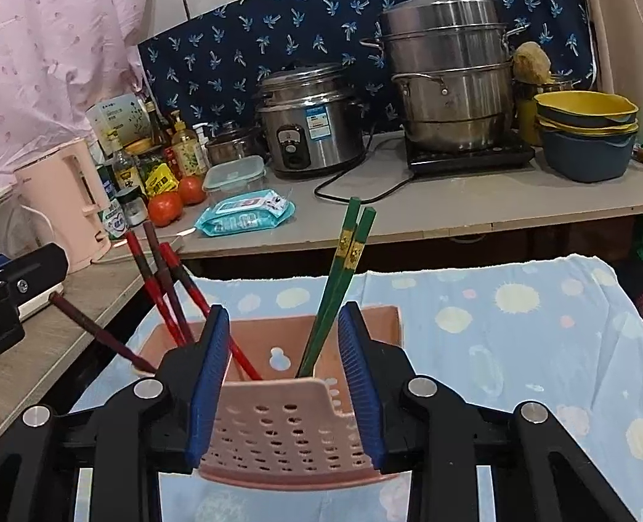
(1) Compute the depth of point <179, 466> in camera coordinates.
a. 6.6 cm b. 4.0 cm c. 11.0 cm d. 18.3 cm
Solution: a
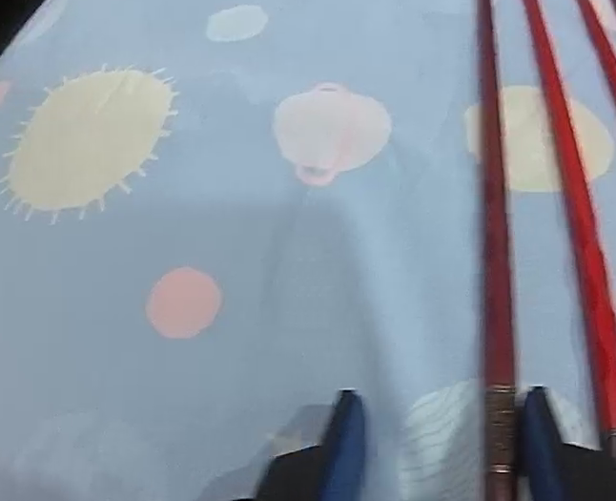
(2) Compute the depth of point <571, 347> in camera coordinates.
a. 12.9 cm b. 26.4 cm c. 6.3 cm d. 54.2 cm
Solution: a
